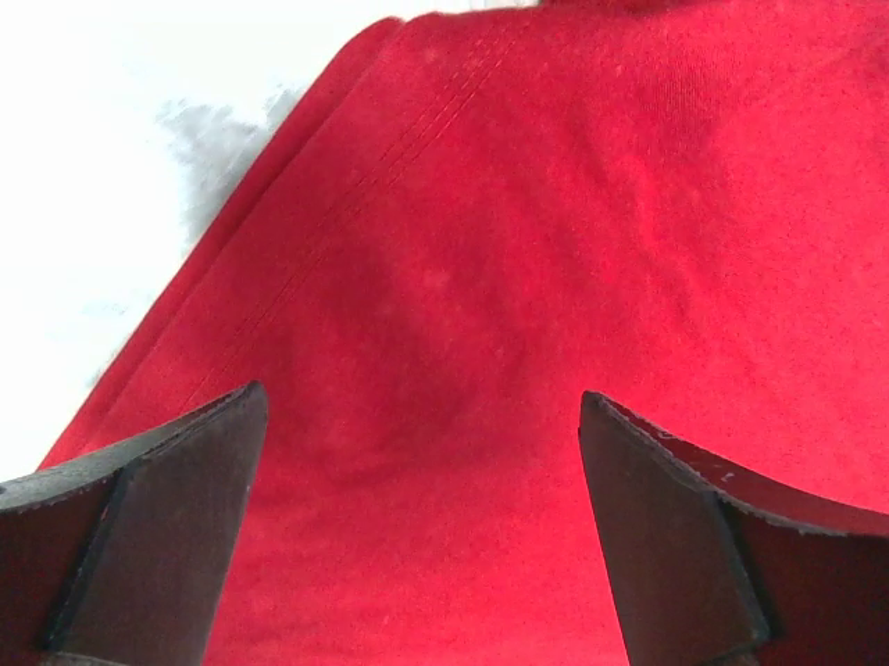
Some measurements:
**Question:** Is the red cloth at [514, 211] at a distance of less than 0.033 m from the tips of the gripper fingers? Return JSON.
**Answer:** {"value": false}

